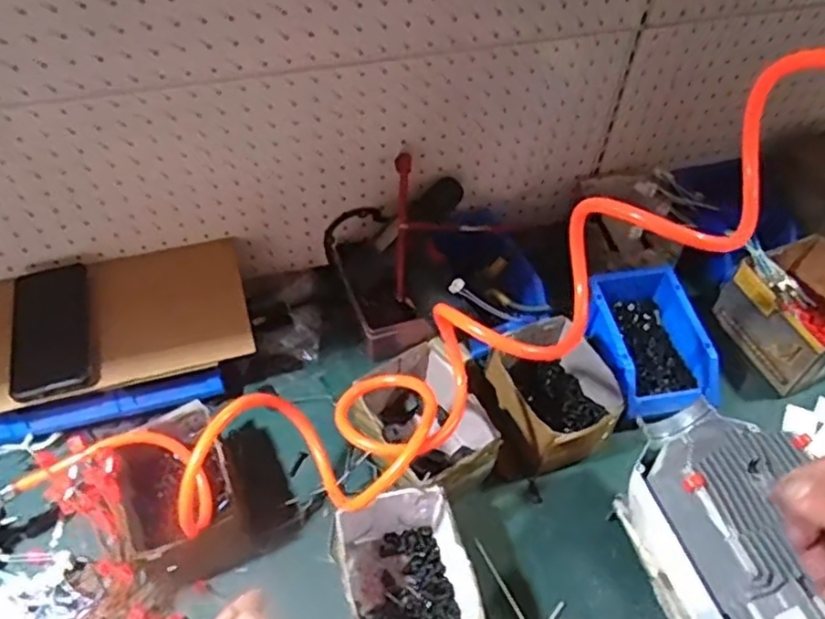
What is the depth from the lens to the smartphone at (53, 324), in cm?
76.2
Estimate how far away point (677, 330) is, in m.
0.810
